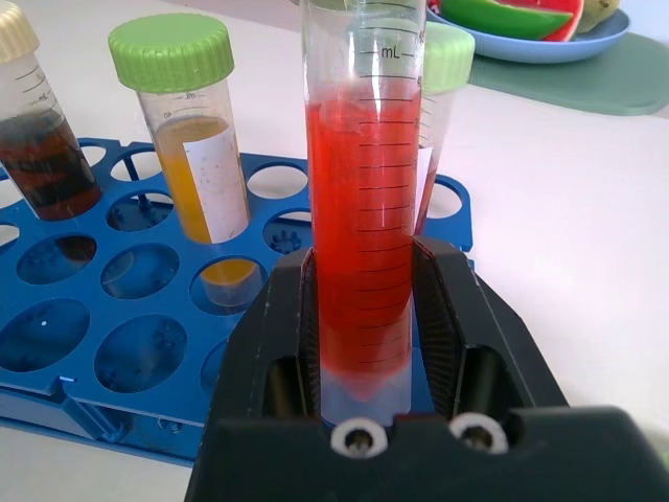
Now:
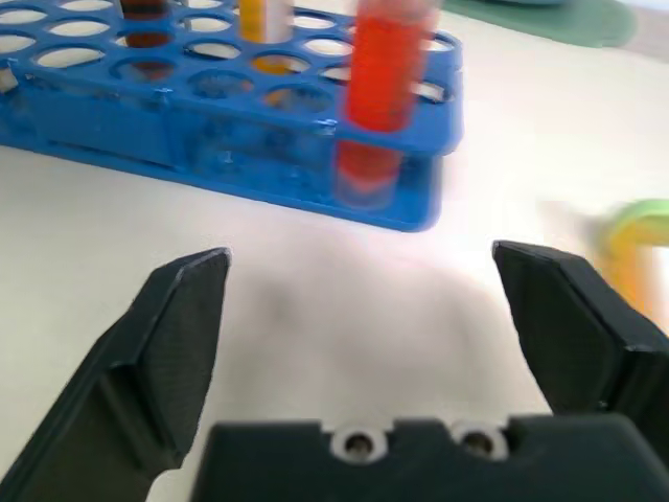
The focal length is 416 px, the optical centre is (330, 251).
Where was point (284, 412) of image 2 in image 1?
out of view
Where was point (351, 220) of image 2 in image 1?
hidden
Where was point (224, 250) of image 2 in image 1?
out of view
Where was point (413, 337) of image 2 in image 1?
out of view
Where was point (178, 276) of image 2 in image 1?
on the gripper
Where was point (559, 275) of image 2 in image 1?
on the gripper
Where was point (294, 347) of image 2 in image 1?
out of view
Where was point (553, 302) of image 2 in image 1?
on the gripper
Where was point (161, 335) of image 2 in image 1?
on the gripper
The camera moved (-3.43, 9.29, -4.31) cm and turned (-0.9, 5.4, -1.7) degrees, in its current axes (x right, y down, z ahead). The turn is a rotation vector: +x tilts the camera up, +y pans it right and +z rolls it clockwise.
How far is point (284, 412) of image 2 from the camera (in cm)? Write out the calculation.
Match in image 1: out of view, so can't triangulate
Estimated depth ~ 12.6 cm
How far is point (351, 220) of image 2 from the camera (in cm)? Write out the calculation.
Match in image 1: hidden, so can't triangulate
Estimated depth ~ 19.1 cm
